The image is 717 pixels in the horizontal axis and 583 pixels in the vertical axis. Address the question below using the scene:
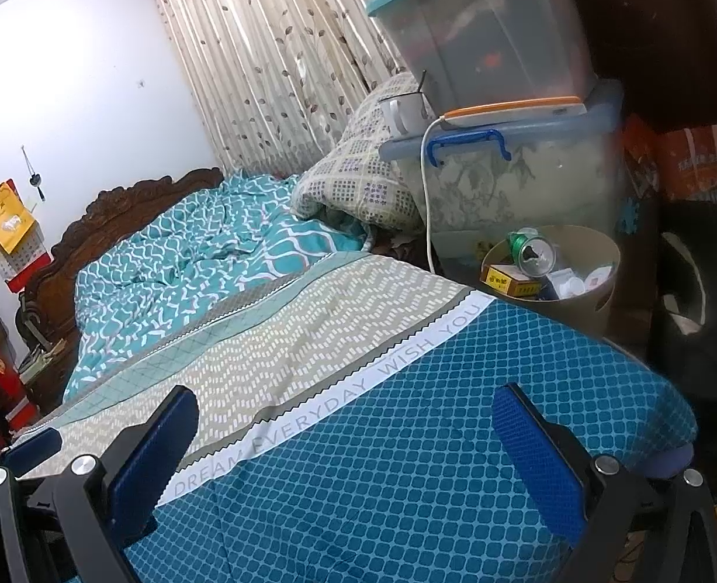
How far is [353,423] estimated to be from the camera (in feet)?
1.086

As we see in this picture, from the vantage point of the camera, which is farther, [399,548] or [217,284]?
[217,284]

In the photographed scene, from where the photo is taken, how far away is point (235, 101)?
1944 mm

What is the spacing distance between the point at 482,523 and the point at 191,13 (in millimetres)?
2718

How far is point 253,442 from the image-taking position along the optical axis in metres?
0.343

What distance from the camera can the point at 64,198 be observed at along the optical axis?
170.8 centimetres

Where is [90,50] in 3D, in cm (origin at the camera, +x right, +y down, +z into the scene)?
(-186.2, -171.3, 158.1)

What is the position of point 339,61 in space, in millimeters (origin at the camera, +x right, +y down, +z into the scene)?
(-70, -970, 1309)

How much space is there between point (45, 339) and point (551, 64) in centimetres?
263.9

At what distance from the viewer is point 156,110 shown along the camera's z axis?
2.034 m

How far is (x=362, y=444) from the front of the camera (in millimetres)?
305

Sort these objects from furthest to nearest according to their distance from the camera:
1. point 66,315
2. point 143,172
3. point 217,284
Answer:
point 143,172 > point 66,315 > point 217,284

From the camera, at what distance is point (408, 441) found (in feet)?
0.952

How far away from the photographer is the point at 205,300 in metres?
0.919

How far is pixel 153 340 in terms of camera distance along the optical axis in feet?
2.696

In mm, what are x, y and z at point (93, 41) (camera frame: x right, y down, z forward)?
(-1863, -1798, 1568)

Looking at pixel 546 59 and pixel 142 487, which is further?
pixel 546 59

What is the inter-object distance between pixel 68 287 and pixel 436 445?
238.5 centimetres

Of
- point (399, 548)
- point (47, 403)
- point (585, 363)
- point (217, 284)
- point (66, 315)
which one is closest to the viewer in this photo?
point (399, 548)

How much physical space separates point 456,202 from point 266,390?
0.469 m

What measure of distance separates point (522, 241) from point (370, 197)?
0.410 metres

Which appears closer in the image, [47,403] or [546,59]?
[546,59]

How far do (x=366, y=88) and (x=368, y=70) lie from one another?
8.3 centimetres
